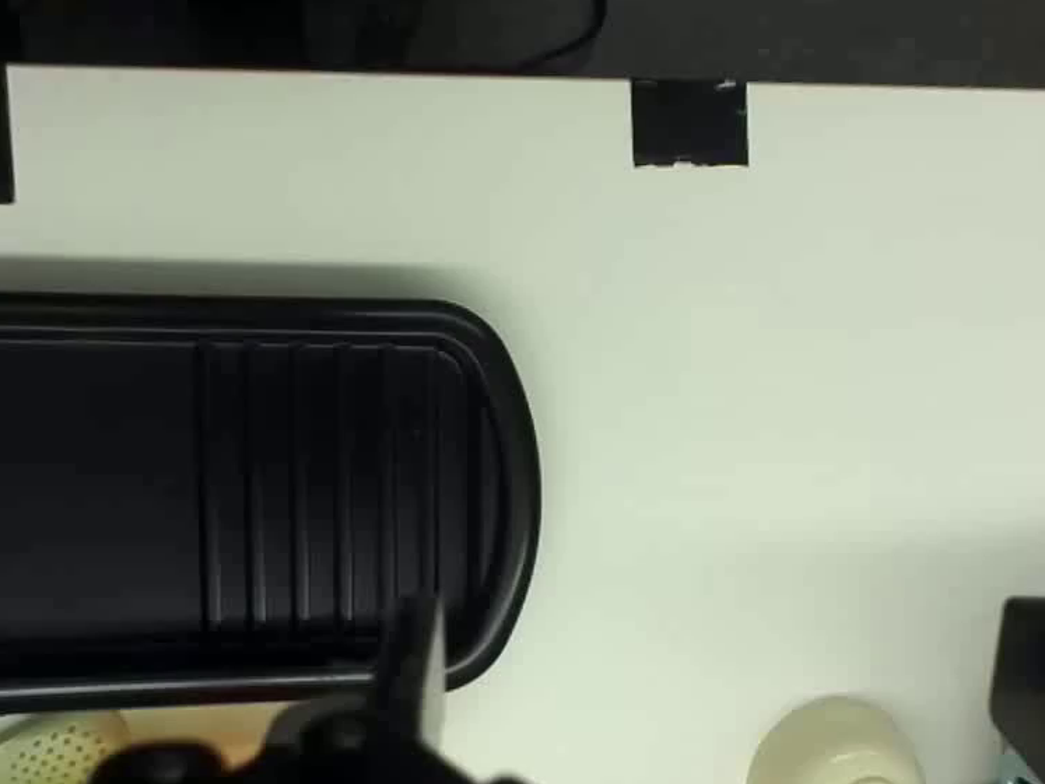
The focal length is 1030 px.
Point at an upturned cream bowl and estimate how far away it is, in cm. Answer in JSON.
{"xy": [833, 779], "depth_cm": 44.0}
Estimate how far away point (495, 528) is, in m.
0.414
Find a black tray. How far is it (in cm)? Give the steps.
Position in the image: (528, 483)
Opposite edges: (179, 297), (179, 704)
Apparent span = 704 - 297 = 407 px
Actual span ≈ 15.5 cm
Distance = focal length × actual span / apparent span = 1030 × 15.5 / 407 = 39.2 cm
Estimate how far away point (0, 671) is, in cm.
38.5
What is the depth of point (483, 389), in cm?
40.4
